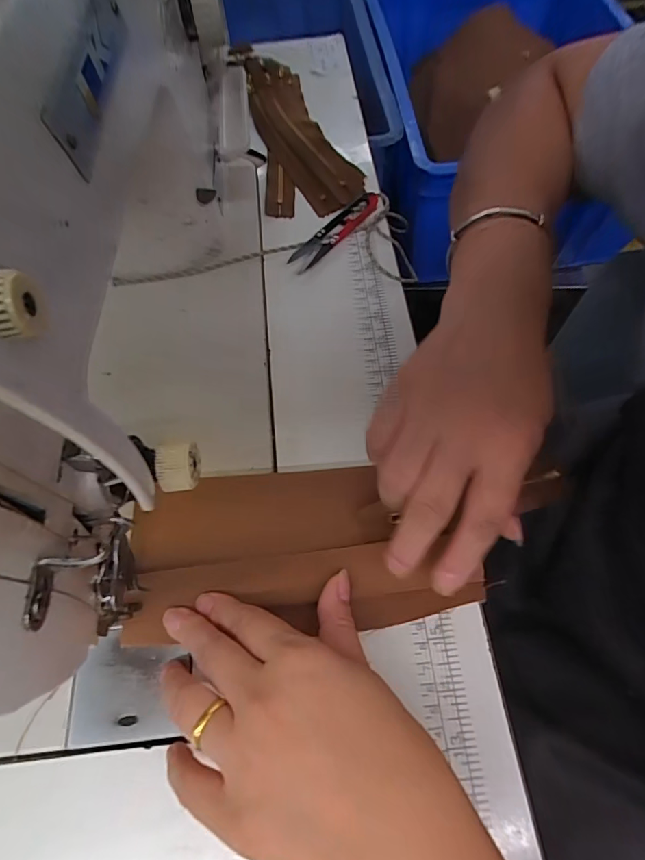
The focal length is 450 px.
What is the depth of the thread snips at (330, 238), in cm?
39.5
